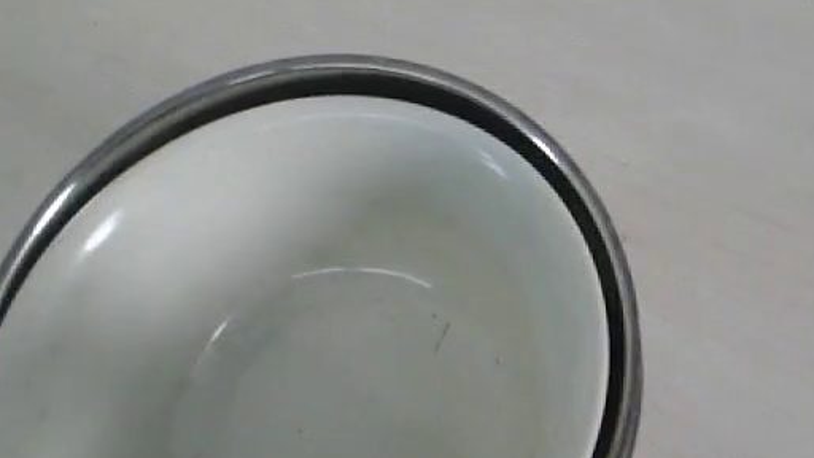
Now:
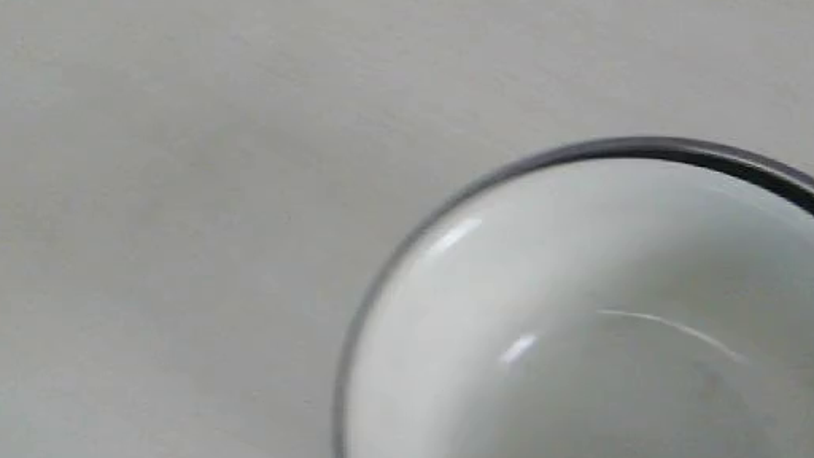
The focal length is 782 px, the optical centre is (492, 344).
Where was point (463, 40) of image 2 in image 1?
out of view
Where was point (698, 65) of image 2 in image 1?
out of view
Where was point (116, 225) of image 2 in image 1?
out of view
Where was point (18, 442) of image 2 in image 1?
out of view
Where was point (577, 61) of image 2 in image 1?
out of view
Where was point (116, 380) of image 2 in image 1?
out of view
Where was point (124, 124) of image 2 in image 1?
out of view
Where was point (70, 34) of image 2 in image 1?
out of view
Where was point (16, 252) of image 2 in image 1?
out of view
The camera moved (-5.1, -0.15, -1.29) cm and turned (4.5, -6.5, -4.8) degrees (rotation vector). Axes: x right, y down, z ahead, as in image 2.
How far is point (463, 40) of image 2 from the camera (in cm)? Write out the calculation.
Same point in image 1: out of view, so can't triangulate
Depth by eye ≈ 33.0 cm
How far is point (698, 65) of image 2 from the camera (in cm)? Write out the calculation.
Same point in image 1: out of view, so can't triangulate
Depth by eye ≈ 30.0 cm
